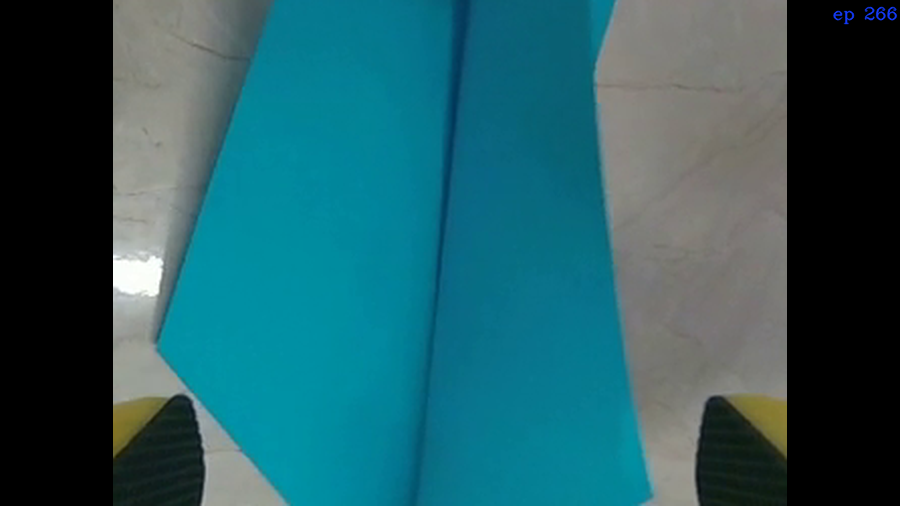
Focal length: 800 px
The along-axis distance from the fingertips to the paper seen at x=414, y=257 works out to 2.9 in.
